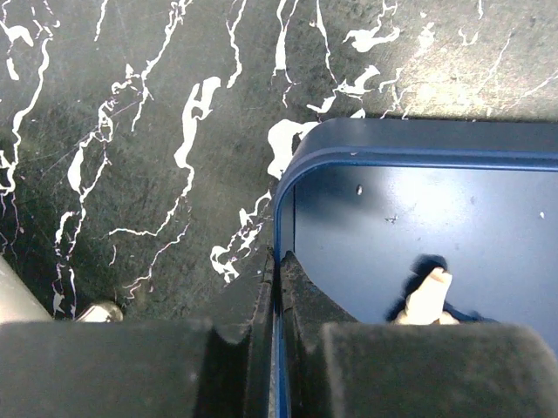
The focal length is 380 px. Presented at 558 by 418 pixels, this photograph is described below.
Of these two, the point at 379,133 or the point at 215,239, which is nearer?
the point at 379,133

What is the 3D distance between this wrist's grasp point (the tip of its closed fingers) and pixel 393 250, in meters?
0.072

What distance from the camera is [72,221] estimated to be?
237 millimetres

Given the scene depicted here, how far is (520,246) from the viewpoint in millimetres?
177

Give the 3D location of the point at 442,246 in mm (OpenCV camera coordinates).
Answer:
(81, 18, 185)

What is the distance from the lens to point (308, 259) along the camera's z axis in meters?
0.202

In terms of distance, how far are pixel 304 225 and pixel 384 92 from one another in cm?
7.5

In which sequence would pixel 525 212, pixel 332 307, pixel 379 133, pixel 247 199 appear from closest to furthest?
pixel 332 307
pixel 379 133
pixel 525 212
pixel 247 199

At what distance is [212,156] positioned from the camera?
0.666ft

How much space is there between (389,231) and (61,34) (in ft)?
0.656

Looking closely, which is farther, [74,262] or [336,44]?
[74,262]

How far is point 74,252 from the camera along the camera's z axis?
245mm

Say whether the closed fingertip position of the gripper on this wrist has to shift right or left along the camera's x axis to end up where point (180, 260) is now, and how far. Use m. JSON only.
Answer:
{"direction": "left", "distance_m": 0.059}

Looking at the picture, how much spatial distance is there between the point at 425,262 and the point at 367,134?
8.5 centimetres

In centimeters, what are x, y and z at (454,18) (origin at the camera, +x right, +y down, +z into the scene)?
(7.5, -8.1, 15.8)

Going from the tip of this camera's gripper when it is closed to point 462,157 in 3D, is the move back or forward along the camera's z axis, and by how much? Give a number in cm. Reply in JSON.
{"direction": "back", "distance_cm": 3.4}

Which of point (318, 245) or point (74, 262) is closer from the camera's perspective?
point (318, 245)

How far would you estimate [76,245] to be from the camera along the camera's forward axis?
0.243 m

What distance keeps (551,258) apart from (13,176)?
305mm

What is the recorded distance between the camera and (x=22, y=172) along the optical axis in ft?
0.767

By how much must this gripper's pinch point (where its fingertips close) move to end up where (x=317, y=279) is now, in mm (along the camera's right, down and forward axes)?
(22, 20, 56)

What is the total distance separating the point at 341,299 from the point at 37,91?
0.207 meters

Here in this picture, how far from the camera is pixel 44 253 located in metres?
0.251

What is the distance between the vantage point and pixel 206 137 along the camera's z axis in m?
0.200

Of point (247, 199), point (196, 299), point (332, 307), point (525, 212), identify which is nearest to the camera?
point (332, 307)

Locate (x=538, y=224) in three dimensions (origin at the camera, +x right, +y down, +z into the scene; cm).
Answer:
(12.0, 0.7, 17.2)

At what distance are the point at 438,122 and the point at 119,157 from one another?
16.9 cm
